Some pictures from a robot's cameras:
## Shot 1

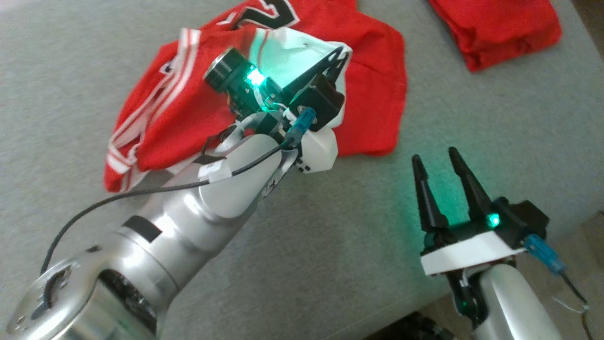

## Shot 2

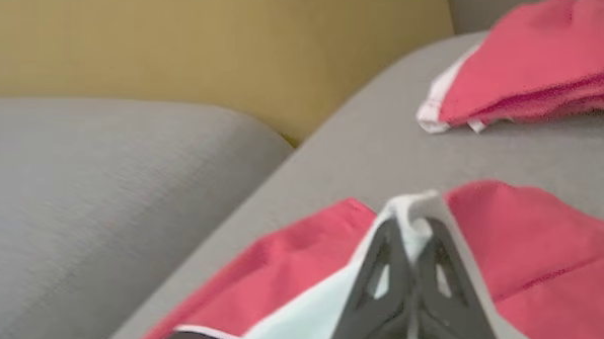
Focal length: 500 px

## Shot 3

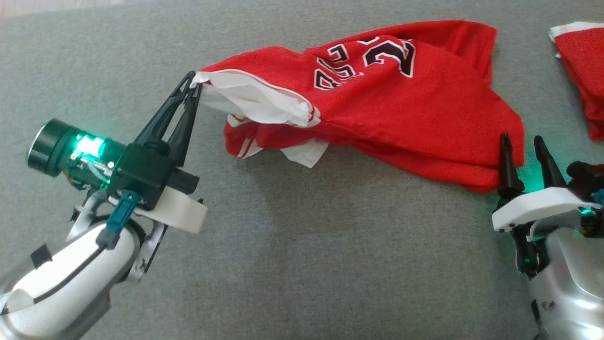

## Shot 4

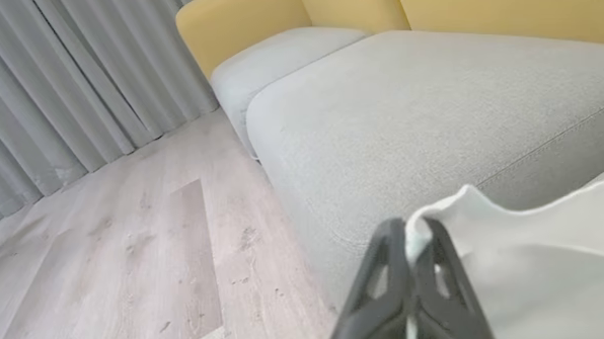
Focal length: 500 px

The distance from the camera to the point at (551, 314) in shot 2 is 15.6 cm.
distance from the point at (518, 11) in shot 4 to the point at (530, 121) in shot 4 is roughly 48.6 cm
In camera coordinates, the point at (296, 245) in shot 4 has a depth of 134.9 cm.
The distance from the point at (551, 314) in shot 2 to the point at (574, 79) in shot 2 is 13.3 cm.
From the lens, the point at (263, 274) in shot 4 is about 129.9 cm away.
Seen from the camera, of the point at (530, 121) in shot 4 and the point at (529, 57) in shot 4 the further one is the point at (529, 57) in shot 4.
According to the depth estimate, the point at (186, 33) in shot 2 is 63.3 cm from the camera.
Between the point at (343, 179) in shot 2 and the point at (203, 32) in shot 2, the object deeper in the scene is the point at (203, 32) in shot 2.
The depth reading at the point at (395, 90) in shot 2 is 42.2 cm.
